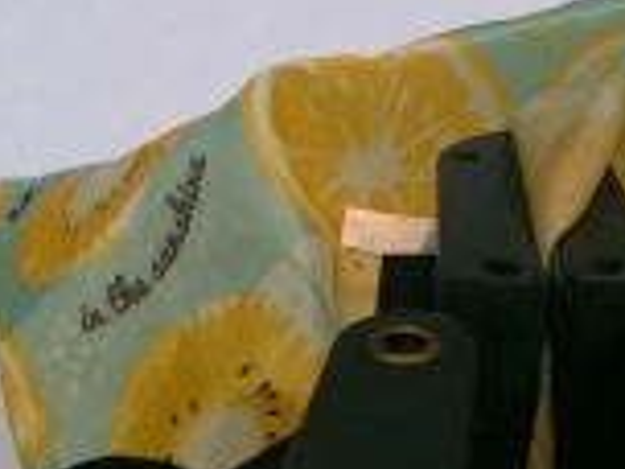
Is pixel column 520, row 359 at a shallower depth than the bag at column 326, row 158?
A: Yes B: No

A: Yes

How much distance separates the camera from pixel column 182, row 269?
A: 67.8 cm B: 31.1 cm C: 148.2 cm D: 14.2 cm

D: 14.2 cm

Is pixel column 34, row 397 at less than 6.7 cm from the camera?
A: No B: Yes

A: No

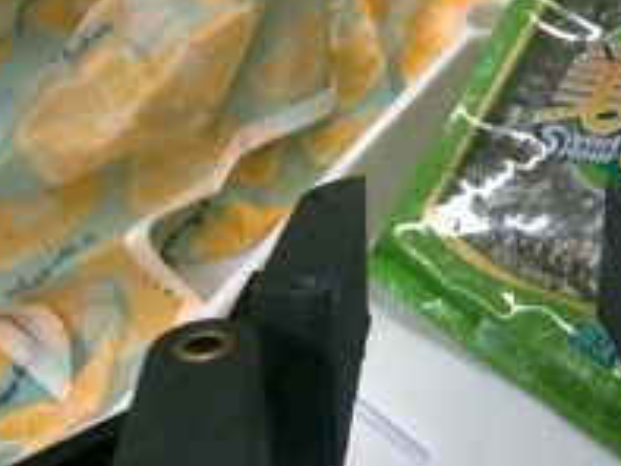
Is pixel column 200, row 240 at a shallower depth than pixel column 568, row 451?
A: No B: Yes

A: No

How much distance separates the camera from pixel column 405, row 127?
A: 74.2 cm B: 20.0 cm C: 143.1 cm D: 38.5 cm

B: 20.0 cm

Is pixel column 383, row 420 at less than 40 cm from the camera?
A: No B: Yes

B: Yes

